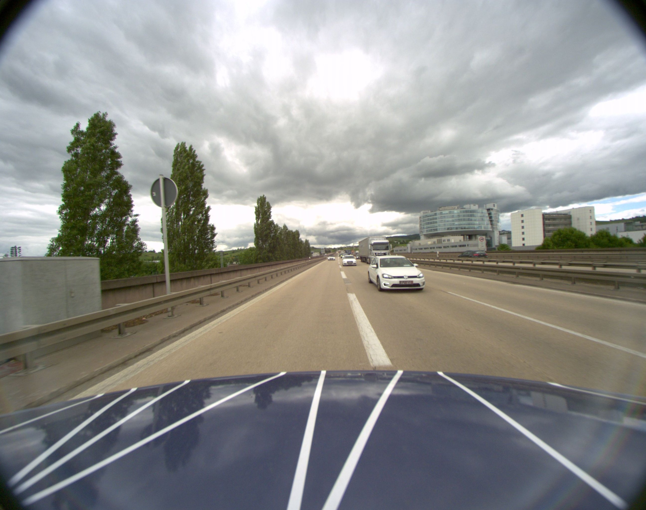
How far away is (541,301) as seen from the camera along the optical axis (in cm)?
741

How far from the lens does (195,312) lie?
6762 mm

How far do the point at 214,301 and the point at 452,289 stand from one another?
1005cm

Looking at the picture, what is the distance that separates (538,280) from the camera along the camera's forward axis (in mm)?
10956

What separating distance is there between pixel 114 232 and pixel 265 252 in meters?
37.0

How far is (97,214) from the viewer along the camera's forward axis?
16.3 meters

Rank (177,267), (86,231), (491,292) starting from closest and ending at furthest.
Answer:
(491,292)
(86,231)
(177,267)

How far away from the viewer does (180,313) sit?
6.77m

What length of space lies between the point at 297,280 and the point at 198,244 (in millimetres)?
15788

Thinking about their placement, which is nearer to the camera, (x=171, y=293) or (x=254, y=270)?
(x=171, y=293)

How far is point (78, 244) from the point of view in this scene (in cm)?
1369

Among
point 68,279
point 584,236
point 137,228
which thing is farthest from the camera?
point 584,236

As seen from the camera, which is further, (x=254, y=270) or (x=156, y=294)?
(x=254, y=270)

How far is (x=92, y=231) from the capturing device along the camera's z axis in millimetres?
14246

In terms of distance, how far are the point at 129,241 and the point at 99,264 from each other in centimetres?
417

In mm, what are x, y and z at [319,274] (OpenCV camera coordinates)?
(-419, 1430, 18682)

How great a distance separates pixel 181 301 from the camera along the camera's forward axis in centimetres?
562

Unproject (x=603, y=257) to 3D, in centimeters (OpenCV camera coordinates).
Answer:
(2428, -2, 1974)

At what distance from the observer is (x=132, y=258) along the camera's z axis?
16007 mm

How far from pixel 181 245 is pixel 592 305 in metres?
28.3

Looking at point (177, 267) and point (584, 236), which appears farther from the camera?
point (584, 236)

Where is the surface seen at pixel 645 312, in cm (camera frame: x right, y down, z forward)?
(834, 142, 589)

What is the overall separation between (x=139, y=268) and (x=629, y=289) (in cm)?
2645
